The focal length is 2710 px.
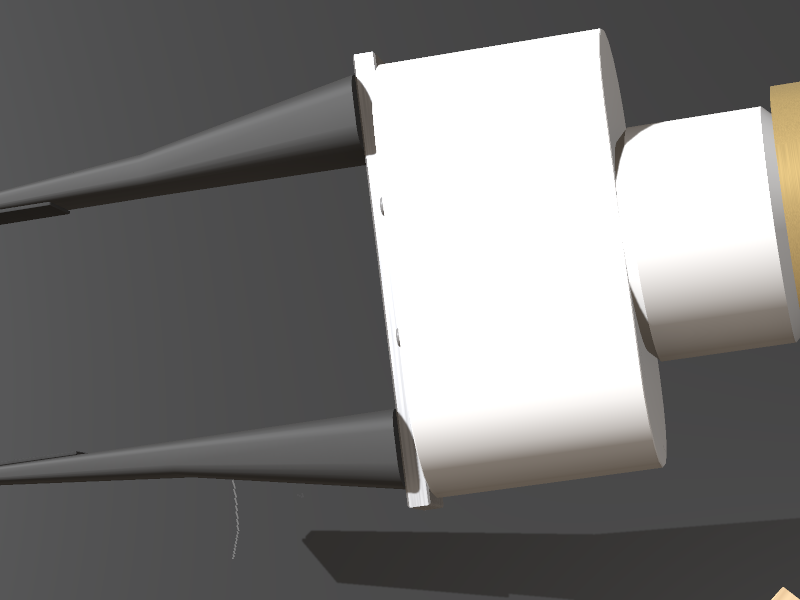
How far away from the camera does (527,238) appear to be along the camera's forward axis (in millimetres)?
680

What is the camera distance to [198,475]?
0.706 m

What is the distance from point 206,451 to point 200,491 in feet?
0.474

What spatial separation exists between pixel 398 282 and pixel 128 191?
85 millimetres

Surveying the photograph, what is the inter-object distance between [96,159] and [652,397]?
0.864 feet

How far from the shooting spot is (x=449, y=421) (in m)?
0.679

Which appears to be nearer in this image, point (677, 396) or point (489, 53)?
point (489, 53)

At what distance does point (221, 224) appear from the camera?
0.880m

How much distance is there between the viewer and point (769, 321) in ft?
2.213

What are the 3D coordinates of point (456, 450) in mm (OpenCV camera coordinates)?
(14, 38, 682)

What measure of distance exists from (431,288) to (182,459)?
0.268ft

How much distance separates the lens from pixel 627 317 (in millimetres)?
672

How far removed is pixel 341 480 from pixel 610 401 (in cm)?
7.4

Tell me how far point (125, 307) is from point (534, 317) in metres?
0.225

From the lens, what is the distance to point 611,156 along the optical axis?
67.8cm

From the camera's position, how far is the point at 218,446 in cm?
70.3

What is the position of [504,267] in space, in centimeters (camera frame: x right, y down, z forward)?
(2.6, -0.8, 68.0)

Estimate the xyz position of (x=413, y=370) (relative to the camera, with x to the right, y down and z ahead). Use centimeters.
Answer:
(0.3, 1.8, 68.2)

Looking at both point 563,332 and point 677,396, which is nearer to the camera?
point 563,332

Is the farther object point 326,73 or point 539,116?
point 326,73

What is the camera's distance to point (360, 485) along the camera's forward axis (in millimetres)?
705
